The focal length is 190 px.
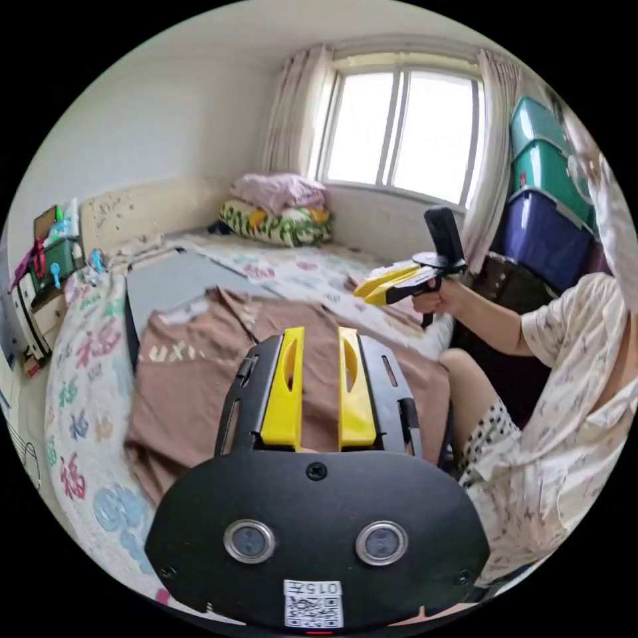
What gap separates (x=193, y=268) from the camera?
3.439ft

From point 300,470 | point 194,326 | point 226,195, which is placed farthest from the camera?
point 226,195

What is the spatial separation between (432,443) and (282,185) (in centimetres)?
220.1

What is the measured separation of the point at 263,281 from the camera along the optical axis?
1.01m

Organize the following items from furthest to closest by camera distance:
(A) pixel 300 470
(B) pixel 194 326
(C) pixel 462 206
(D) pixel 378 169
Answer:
1. (D) pixel 378 169
2. (C) pixel 462 206
3. (B) pixel 194 326
4. (A) pixel 300 470

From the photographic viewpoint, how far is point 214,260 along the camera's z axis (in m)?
1.21

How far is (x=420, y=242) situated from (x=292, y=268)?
136.5 cm

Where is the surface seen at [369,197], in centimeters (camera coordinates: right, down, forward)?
(54.3, -142.4, 175.3)

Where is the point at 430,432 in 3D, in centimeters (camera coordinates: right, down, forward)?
(29.5, 28.8, 39.7)

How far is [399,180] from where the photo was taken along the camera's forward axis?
1710 mm

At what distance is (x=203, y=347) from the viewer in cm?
52.6

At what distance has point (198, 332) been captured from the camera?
0.57 metres

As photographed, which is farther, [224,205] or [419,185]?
[224,205]

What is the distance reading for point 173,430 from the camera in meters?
0.31

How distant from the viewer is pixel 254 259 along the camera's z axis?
4.399 ft

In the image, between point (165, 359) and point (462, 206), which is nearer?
point (165, 359)

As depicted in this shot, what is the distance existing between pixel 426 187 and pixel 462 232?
866 millimetres

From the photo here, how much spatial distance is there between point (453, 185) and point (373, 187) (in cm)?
93.8

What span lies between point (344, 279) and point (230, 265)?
78.8 cm

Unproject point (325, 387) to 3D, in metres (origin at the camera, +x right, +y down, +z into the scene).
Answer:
(0.013, 0.170, 0.494)

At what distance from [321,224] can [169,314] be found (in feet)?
6.13

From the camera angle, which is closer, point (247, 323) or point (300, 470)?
point (300, 470)

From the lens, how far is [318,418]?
0.42 metres
